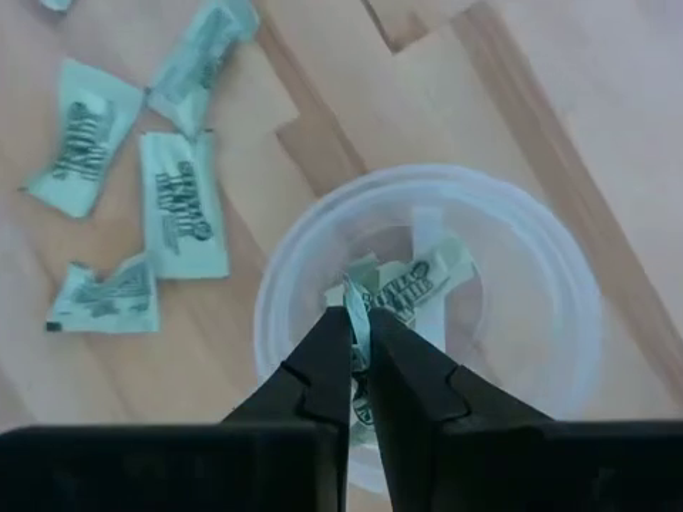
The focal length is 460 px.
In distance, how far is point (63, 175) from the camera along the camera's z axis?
0.192m

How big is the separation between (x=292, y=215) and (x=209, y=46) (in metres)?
0.076

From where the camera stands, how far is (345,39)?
0.604 feet

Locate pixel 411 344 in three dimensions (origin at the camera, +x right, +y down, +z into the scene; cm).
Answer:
(1.3, 1.6, 8.5)

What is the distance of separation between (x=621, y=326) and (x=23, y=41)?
0.907 feet

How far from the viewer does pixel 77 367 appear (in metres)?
0.204

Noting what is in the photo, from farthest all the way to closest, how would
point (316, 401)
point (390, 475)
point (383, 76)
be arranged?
point (383, 76) > point (390, 475) > point (316, 401)

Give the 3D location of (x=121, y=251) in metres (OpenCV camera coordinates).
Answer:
(-0.096, -0.002, 0.198)

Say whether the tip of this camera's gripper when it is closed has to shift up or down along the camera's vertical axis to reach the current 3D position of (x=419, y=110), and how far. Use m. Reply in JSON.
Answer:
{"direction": "up", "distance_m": 0.076}

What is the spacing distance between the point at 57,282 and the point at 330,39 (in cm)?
15.8

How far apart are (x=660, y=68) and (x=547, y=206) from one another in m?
0.067

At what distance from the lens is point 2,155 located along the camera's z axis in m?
0.195

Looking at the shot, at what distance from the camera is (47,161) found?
19.4cm

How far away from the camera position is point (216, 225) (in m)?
0.193

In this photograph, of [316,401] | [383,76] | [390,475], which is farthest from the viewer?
[383,76]

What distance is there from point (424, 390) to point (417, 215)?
129 millimetres

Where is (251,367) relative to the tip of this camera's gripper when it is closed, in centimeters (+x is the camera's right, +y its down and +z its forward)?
(-4.6, 3.1, 9.2)

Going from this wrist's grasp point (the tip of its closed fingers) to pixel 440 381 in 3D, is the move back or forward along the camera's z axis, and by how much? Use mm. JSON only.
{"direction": "back", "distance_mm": 39}

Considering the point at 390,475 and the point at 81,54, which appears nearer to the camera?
the point at 390,475

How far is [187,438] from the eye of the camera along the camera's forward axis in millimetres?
35

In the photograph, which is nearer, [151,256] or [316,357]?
[316,357]

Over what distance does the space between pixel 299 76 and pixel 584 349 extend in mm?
161

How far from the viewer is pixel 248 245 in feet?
0.640

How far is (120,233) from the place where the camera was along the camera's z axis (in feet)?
0.646

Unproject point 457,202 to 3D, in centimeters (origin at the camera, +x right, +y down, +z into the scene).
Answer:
(4.7, -2.2, 18.9)

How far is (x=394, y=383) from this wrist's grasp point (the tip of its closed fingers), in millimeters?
32
